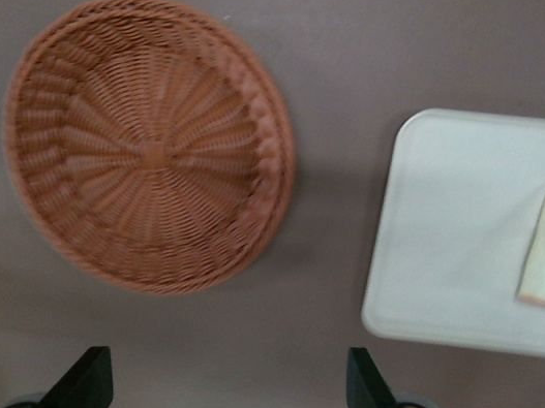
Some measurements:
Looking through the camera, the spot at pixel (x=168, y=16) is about 35.2cm away.
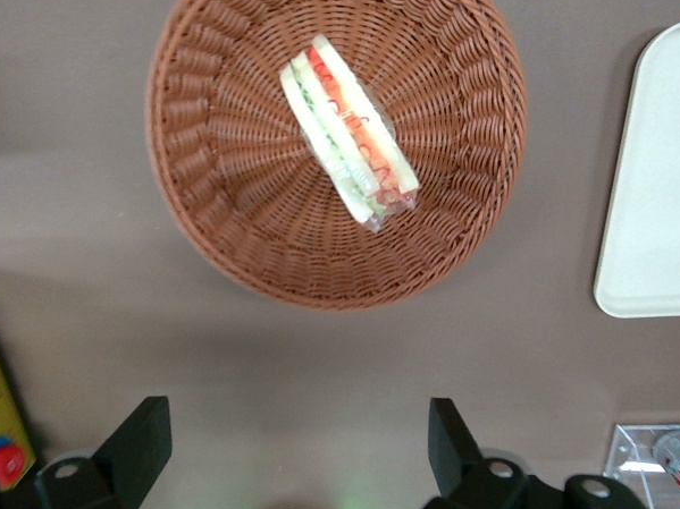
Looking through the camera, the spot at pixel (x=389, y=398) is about 50.2cm away.
